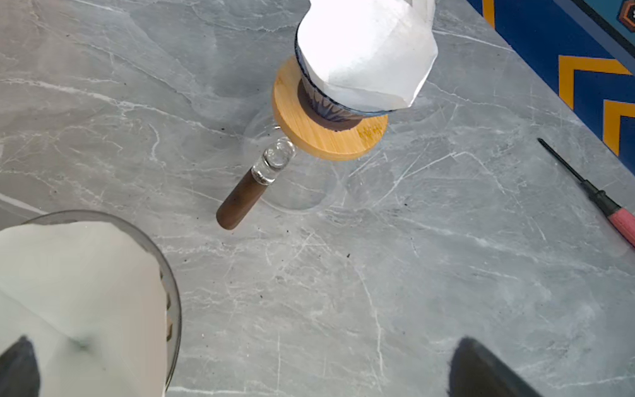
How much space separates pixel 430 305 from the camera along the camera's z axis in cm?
45.6

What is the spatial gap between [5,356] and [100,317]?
105 mm

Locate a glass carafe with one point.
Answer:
(305, 187)

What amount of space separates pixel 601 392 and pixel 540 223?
0.504 ft

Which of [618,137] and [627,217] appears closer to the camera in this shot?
[627,217]

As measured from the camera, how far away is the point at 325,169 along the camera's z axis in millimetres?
474

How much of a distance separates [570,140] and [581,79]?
0.129m

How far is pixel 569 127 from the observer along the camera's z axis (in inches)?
24.64

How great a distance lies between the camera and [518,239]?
524 millimetres

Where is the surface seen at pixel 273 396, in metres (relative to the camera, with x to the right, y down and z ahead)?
(-0.041, 0.147, 0.378)

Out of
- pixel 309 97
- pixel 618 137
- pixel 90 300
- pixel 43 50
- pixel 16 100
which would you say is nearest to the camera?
pixel 90 300

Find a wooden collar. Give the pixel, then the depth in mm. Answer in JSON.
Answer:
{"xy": [317, 137], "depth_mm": 337}

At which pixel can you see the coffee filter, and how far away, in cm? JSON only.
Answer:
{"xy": [368, 46], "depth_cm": 30.3}

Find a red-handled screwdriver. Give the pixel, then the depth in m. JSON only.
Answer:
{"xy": [627, 229], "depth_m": 0.564}

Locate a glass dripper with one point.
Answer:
(175, 317)

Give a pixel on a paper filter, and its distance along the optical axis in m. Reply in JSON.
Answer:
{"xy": [49, 314], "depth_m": 0.171}

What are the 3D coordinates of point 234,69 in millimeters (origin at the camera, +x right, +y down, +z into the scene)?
(-101, -146, 483)

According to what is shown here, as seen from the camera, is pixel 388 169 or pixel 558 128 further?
pixel 558 128

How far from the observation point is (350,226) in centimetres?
45.9

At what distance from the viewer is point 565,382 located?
47.7 cm

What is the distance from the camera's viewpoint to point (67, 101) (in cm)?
39.9

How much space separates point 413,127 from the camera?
53.8 cm
